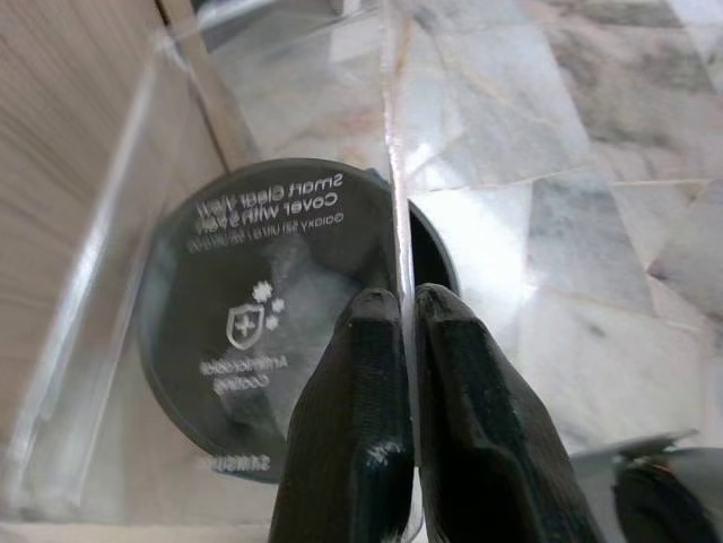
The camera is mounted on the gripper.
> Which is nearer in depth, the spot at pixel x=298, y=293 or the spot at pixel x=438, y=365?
The spot at pixel x=438, y=365.
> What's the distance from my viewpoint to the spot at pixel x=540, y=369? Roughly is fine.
~0.74 m.
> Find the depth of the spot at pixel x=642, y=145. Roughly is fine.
~0.87 m.
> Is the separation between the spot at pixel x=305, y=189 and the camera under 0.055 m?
No.
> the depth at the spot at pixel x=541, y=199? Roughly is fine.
~0.82 m.
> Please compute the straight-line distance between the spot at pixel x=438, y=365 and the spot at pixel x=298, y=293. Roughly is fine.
~0.05 m.
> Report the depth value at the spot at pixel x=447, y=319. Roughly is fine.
~0.08 m.
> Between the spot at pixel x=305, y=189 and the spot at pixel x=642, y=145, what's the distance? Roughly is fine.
~0.95 m.
